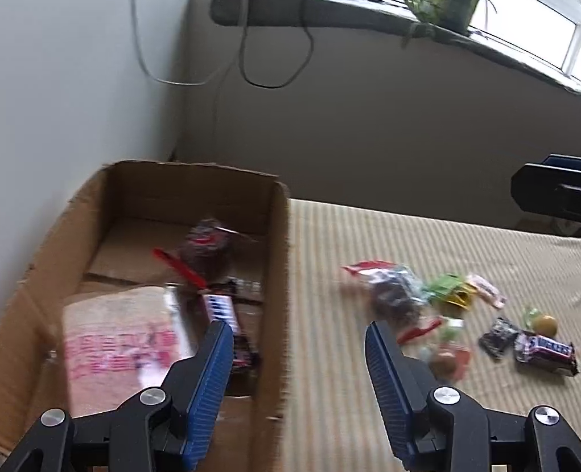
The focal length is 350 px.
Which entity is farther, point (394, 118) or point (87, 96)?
point (394, 118)

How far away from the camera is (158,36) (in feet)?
1.447

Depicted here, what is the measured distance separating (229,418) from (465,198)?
837 mm

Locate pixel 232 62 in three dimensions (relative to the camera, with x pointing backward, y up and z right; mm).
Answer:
(-621, 340, -115)

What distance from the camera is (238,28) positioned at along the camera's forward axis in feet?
1.894

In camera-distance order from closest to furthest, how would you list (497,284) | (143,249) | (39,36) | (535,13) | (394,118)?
(39,36)
(143,249)
(497,284)
(394,118)
(535,13)

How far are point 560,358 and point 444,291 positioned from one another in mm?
140

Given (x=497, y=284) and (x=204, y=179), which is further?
(x=497, y=284)

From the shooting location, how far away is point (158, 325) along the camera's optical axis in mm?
205

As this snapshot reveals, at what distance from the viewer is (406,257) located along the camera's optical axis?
0.338 metres

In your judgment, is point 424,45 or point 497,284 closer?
point 497,284

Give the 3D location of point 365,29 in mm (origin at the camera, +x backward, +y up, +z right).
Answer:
(-580, 397, 141)

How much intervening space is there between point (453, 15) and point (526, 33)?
1.068m

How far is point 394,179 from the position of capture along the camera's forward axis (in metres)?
0.798

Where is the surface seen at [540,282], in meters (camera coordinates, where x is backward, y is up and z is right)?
(-0.340, -0.056, 0.300)

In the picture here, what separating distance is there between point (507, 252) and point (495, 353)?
16.3 cm

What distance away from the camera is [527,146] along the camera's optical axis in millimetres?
726

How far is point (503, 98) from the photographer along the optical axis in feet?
2.130

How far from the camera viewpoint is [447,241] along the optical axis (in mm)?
368

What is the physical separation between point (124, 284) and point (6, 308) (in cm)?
10.8

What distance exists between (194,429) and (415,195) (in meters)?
0.840

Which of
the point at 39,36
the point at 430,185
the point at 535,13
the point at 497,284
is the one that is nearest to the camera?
the point at 39,36

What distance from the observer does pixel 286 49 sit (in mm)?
609
